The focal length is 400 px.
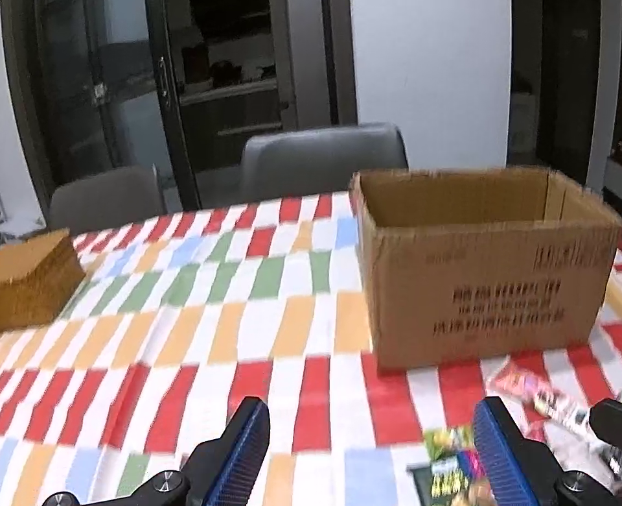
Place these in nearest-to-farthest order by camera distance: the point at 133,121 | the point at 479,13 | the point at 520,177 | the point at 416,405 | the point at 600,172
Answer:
the point at 416,405 < the point at 520,177 < the point at 479,13 < the point at 133,121 < the point at 600,172

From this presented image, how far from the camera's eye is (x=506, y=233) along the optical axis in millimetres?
282

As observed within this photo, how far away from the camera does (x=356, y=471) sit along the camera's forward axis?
279mm

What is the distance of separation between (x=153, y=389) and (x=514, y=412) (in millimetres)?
365

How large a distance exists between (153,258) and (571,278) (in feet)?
2.045

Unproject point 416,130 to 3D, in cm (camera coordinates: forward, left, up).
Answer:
(143.8, -38.9, 47.8)

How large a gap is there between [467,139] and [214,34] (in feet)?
9.189

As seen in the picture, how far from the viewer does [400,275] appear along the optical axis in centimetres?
30.6

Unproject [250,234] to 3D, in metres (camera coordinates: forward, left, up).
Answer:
(0.681, 0.104, 0.033)

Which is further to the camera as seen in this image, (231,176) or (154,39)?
(231,176)

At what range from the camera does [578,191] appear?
344 mm

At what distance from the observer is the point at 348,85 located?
137.7 cm

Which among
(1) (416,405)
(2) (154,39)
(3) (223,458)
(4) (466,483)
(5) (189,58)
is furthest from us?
(5) (189,58)

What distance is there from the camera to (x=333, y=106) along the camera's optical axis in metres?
1.469

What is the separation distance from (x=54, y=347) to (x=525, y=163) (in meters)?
3.550

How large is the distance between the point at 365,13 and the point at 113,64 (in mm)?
1079

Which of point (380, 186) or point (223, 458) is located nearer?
point (223, 458)

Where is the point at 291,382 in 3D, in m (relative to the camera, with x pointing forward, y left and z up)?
(0.376, 0.021, -0.125)

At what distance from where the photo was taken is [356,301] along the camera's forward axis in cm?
47.4

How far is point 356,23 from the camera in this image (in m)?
1.258

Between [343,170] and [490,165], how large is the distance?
894 millimetres

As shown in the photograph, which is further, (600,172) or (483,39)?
(600,172)

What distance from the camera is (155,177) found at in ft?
2.812
